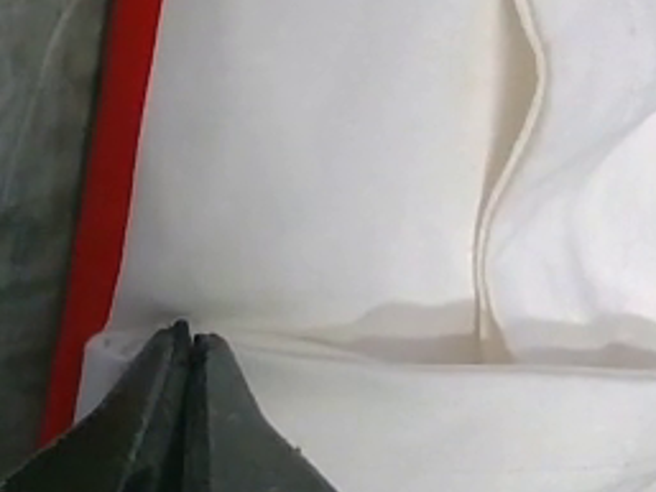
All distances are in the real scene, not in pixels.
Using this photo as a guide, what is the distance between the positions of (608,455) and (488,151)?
0.231 feet

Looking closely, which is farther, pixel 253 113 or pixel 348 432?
pixel 348 432

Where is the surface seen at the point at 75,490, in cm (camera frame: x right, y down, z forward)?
(-2.2, 2.1, 8.5)

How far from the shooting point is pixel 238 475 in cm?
9.1

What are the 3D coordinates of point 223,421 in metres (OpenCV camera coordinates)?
(-0.011, 0.019, 0.105)

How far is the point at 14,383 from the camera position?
0.465 ft

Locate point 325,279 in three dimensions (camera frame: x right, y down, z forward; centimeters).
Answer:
(-0.1, 0.5, 16.7)

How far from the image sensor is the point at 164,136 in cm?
13.9

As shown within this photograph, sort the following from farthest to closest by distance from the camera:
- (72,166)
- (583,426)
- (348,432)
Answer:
(583,426) → (348,432) → (72,166)

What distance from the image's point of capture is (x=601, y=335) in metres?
0.211

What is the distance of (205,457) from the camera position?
95mm

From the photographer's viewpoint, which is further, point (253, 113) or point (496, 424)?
point (496, 424)

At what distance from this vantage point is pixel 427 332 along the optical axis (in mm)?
187

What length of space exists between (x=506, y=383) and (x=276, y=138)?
0.225 ft

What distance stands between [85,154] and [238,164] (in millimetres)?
23

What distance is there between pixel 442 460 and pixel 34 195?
0.093 meters

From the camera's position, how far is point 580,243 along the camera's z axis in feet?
0.666

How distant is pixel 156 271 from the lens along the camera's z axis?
0.146m

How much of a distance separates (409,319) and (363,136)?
1.53 inches

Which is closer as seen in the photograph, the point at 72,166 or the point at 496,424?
the point at 72,166

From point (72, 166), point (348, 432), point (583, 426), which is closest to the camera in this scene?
point (72, 166)

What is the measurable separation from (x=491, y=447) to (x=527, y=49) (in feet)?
0.240

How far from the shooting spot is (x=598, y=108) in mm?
179
